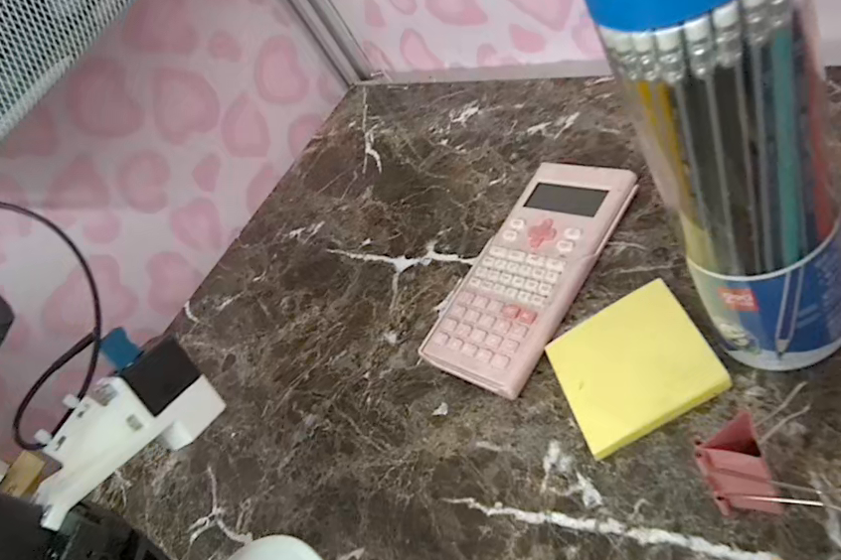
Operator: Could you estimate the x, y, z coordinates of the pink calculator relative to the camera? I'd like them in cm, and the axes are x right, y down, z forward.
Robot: (4.8, 1.2, 41.8)
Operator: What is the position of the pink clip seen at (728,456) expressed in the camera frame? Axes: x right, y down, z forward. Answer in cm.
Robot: (12.2, 6.1, 26.8)
